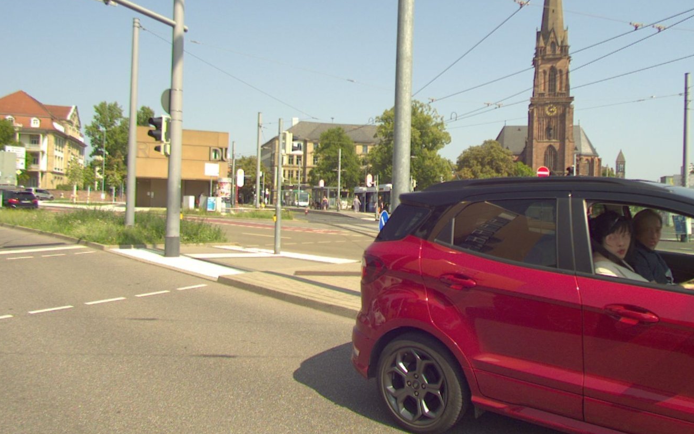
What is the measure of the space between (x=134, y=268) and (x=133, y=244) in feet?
13.2

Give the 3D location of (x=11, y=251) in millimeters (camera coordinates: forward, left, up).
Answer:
(13541, 8347, -822)

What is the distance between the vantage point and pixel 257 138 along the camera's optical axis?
36.7 metres

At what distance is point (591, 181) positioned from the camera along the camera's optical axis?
10.8ft

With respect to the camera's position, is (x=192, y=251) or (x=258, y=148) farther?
(x=258, y=148)

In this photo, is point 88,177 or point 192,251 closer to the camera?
point 192,251

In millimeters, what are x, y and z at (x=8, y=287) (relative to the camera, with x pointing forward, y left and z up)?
(8490, 5251, -1061)

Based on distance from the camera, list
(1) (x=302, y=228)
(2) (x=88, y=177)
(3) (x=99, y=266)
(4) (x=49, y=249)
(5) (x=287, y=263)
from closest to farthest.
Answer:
(3) (x=99, y=266) < (5) (x=287, y=263) < (4) (x=49, y=249) < (1) (x=302, y=228) < (2) (x=88, y=177)

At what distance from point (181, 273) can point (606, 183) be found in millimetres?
8277

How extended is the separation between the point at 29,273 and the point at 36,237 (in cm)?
854

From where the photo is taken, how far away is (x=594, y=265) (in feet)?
12.0

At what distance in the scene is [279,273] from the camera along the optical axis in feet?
31.3

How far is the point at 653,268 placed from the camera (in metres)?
3.40

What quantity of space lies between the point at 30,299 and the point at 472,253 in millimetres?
6595

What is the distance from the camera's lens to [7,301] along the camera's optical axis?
7.49m

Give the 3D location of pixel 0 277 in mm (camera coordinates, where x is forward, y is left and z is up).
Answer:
(9436, 5980, -1008)

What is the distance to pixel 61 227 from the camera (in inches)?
705

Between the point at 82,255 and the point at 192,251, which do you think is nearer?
the point at 82,255

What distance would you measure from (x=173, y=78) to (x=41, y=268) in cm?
479

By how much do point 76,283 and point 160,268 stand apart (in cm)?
179

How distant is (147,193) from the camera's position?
5420 cm

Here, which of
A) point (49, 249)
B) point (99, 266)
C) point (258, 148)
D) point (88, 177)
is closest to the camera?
point (99, 266)

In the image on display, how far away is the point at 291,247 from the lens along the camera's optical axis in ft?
56.1
